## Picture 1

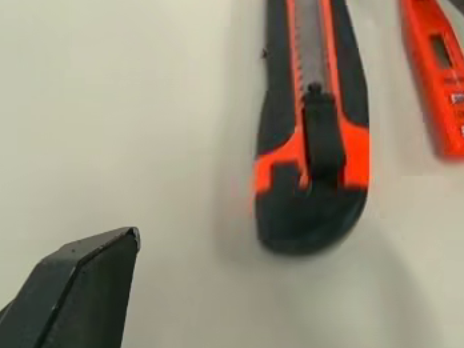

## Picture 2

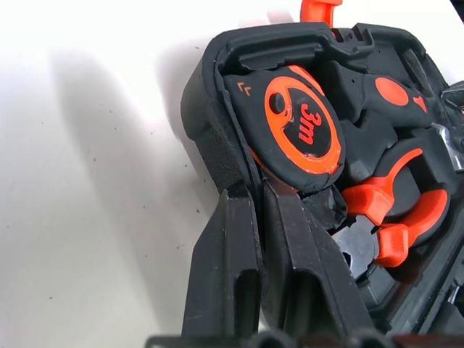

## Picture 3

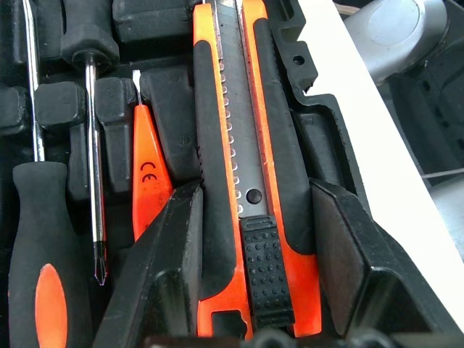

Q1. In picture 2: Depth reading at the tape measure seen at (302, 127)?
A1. 0.12 m.

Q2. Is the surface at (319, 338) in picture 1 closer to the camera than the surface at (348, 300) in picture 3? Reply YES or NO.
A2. NO.

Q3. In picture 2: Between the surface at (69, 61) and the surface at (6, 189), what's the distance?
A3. 0.05 m.

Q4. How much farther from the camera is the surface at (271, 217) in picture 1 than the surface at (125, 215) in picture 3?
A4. 0.04 m.

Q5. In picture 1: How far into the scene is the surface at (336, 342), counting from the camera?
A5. 0.15 m.

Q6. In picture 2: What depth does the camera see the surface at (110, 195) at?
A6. 0.10 m.

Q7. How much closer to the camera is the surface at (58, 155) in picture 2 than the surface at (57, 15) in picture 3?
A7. 0.04 m.

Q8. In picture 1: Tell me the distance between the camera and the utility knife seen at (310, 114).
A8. 0.17 m.

